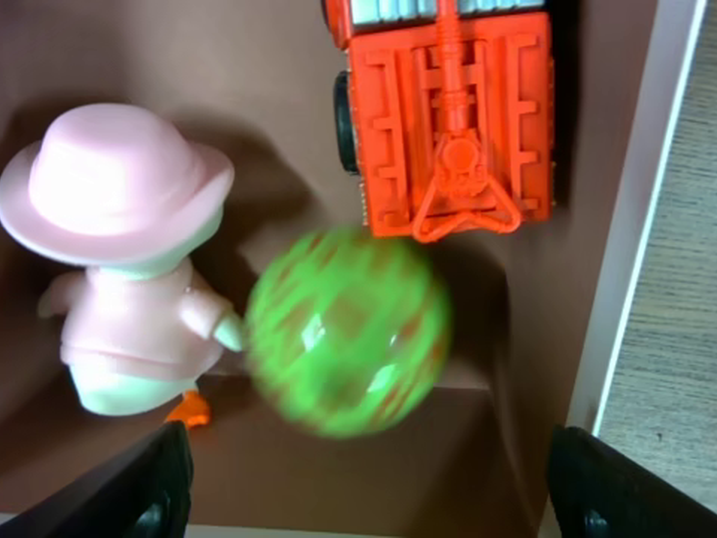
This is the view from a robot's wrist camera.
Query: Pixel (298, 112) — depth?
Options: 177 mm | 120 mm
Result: 177 mm
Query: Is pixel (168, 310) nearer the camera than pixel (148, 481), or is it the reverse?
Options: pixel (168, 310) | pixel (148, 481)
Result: pixel (148, 481)
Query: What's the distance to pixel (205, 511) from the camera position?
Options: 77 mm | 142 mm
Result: 142 mm
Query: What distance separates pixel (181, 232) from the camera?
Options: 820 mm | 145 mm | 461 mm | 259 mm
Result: 145 mm
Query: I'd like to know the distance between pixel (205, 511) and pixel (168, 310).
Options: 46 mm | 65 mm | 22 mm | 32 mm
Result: 65 mm
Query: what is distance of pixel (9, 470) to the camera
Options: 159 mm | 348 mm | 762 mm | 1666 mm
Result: 159 mm
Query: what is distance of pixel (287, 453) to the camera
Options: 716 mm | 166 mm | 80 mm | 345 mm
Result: 166 mm
